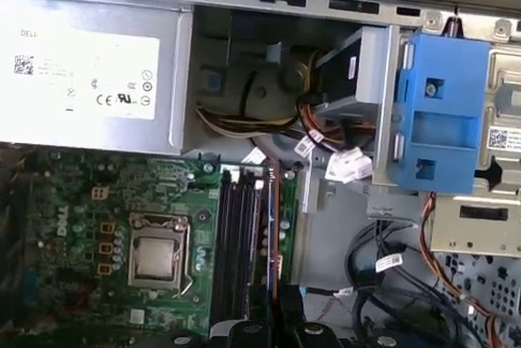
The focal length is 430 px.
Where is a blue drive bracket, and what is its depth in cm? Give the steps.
Position in the image: (440, 95)
Opposite edges: (430, 190), (447, 38)
Apparent size = sqrt((447 - 430)^2 + (190 - 38)^2) = 153 px
Actual size ≈ 8.1 cm
Depth = focal length * actual size / apparent size = 430 * 8.1 / 153 = 22.8 cm
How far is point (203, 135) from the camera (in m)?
0.379
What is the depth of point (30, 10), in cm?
21.9
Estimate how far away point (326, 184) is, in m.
0.397
